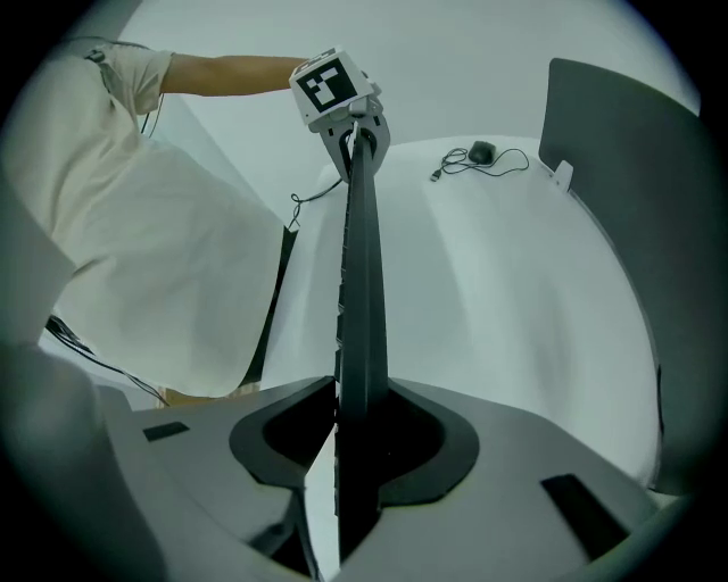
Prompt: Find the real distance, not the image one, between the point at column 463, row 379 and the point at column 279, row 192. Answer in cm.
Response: ~146.1 cm

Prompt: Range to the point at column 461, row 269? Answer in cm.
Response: ~19.9 cm

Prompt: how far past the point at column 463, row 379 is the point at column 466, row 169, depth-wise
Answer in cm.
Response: ~13.8 cm

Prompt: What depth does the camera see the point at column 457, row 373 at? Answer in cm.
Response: ~15.2 cm

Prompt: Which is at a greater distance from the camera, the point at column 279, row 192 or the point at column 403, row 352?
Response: the point at column 279, row 192

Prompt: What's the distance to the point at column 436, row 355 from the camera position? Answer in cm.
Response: ~16.8 cm

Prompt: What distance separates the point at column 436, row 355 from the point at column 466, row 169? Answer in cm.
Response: ~37.4 cm

